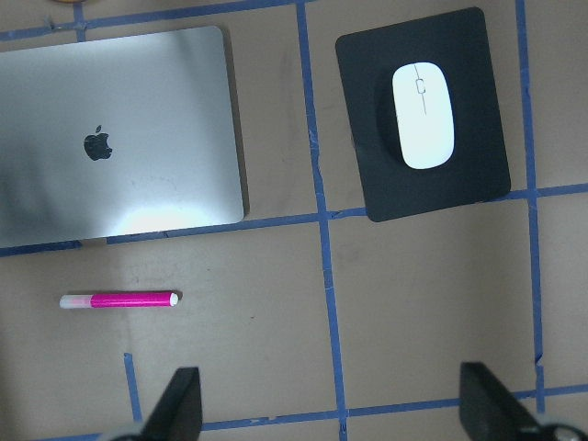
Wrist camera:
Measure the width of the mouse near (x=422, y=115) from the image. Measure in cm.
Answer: 5.7 centimetres
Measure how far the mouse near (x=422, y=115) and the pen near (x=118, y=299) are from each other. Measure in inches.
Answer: 15.6 inches
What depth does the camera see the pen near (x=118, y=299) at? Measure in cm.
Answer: 49.1 centimetres
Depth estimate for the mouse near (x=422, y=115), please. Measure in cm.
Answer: 45.4 centimetres
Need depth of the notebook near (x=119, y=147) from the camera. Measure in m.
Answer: 0.480 metres
